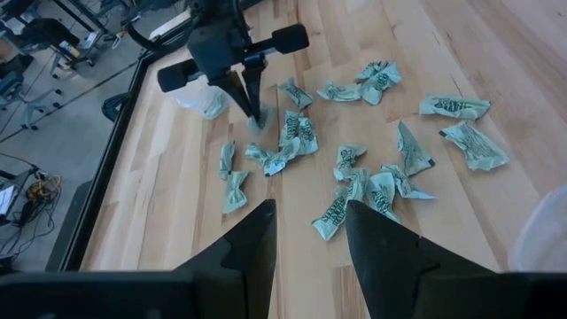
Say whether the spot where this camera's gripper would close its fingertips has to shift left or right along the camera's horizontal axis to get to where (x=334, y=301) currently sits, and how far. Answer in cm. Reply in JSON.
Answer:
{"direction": "right", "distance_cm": 3.2}

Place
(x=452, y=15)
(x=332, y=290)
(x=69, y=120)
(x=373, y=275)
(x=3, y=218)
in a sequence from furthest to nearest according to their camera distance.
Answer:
(x=69, y=120) → (x=3, y=218) → (x=452, y=15) → (x=332, y=290) → (x=373, y=275)

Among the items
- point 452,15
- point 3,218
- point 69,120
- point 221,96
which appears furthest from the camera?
point 69,120

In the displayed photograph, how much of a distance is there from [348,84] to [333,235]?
0.645 feet

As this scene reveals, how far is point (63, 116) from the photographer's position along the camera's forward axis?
3321 millimetres

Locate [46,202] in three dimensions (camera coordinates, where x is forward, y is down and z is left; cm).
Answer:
(247.3, 35.1, 209.0)

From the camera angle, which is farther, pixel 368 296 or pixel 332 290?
pixel 332 290

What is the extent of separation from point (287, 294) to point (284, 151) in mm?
156

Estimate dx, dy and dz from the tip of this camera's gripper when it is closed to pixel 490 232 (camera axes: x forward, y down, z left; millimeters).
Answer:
(113, 36, -149)

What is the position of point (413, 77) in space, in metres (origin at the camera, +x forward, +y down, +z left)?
(0.329, -0.098, -0.146)

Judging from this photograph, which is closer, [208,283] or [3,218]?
[208,283]

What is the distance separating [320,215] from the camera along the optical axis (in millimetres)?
298

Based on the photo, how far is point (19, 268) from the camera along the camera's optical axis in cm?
213.9

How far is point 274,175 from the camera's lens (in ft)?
1.155

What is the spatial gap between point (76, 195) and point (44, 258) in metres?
0.492

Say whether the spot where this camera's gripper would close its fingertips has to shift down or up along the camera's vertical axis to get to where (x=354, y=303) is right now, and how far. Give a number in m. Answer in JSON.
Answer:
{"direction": "down", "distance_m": 0.101}

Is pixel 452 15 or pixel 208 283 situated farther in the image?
pixel 452 15

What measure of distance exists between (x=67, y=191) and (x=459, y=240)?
2.932 meters

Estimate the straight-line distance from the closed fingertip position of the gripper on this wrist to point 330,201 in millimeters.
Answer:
195

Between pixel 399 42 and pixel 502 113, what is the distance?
0.161 metres

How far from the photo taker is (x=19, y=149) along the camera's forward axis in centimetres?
339.7

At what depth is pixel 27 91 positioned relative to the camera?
3.618 meters

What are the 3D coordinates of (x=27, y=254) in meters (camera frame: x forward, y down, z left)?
(2.189, 0.713, 1.991)

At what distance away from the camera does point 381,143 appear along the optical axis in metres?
0.306

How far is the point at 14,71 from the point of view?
11.562ft

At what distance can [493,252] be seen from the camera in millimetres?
215

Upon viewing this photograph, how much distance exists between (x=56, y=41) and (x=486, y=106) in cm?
454.4
